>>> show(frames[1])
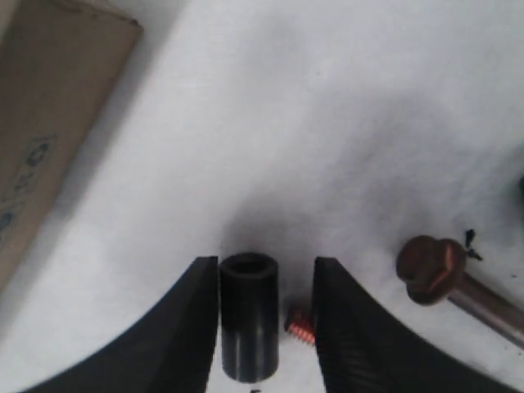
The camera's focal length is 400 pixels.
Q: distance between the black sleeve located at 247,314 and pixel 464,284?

5.9 centimetres

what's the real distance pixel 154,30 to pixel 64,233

7.0 centimetres

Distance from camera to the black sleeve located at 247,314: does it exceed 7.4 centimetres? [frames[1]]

yes

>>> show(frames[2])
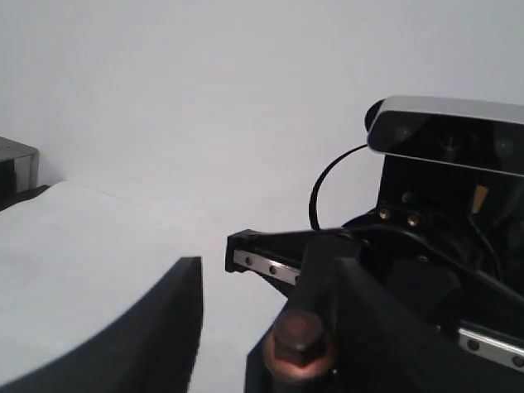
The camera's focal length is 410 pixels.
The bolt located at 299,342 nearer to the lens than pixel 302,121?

yes

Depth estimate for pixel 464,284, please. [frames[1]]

11.0 centimetres

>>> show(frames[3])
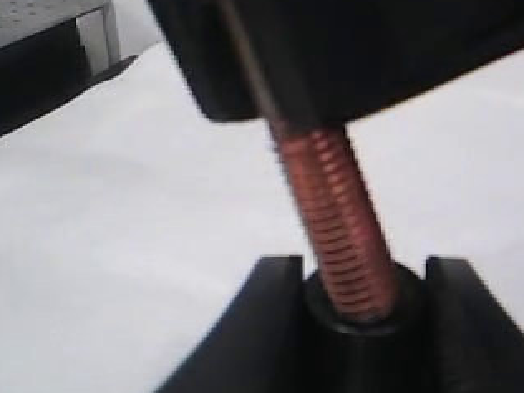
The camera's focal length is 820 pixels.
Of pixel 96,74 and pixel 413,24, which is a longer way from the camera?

pixel 96,74

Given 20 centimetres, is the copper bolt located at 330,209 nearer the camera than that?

yes

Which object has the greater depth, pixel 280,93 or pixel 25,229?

pixel 25,229

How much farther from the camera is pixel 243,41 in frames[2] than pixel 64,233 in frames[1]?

49.6 centimetres

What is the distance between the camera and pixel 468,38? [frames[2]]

57.1 centimetres

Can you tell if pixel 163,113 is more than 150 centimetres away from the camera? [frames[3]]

no

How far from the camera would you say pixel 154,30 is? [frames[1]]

11.4 centimetres

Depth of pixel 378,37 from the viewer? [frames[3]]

9.4 centimetres

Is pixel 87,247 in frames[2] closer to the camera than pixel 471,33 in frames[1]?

no

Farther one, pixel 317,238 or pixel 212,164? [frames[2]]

pixel 212,164

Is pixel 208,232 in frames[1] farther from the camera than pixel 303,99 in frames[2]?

no

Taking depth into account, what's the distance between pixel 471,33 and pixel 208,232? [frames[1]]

9.1 centimetres

